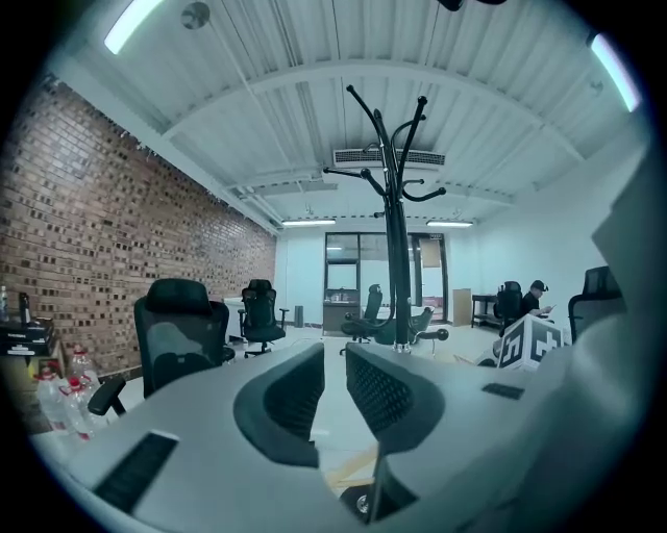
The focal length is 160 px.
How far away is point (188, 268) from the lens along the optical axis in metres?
2.801

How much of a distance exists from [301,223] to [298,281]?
2743 millimetres

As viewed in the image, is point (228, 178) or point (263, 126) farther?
point (228, 178)

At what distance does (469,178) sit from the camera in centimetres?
348.9

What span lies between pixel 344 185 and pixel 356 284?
4.614 metres

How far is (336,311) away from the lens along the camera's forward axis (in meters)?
5.581

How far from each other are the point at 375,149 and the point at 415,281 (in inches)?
234.43

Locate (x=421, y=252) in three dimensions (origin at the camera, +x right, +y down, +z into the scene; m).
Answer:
(4.132, -0.614, 7.066)

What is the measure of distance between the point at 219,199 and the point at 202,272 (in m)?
2.084

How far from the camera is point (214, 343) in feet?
3.291

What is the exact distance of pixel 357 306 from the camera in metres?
5.370

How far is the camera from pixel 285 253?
7.471m

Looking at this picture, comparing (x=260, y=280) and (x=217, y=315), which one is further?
(x=260, y=280)

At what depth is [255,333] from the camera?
9.948 ft

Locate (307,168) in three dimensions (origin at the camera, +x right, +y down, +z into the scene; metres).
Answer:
(-0.701, -2.469, 3.619)

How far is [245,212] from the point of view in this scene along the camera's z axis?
15.858 feet

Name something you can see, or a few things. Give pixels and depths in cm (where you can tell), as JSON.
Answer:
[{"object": "stand", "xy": [396, 229], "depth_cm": 55.1}, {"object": "person", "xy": [537, 297]}]

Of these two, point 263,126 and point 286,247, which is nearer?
point 263,126
